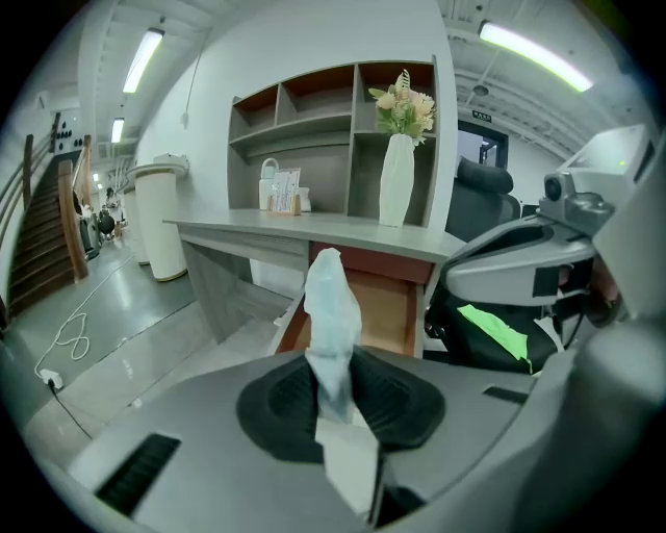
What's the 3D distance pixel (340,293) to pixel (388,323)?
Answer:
That's roughly 0.207 metres.
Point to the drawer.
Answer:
(366,308)
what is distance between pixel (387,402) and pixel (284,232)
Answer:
About 0.225 metres, straight-line.
